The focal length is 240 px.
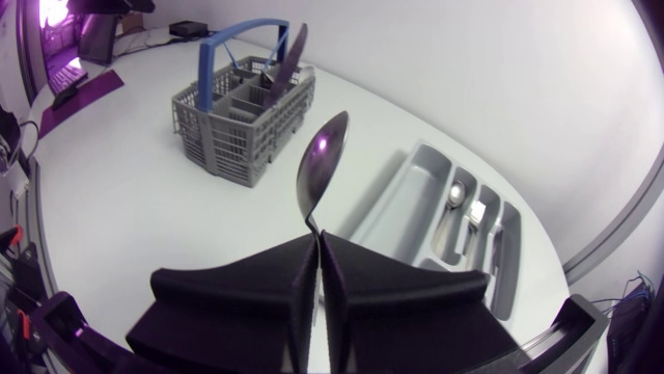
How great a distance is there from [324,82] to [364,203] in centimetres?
43.8

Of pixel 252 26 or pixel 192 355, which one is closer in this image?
pixel 192 355

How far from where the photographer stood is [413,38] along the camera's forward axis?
1.789 ft

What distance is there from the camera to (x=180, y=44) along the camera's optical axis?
779 millimetres

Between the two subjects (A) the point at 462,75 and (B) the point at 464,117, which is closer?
(A) the point at 462,75

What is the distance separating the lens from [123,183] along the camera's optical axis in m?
0.29

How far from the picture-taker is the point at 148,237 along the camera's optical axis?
251mm

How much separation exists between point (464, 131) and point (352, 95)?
0.35m

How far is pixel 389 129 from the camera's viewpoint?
555 millimetres

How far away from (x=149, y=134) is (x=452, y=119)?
2.520 ft

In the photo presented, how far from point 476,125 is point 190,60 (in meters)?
0.94

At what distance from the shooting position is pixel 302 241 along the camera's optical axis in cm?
8.9

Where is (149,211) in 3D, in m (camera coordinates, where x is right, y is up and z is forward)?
(-0.254, -0.053, 0.277)

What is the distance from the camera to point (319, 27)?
67.7 cm

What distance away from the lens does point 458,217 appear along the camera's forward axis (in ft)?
1.24

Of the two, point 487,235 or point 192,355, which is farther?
point 487,235

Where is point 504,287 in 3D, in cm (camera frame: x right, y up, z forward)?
(30.1, -18.5, 26.9)
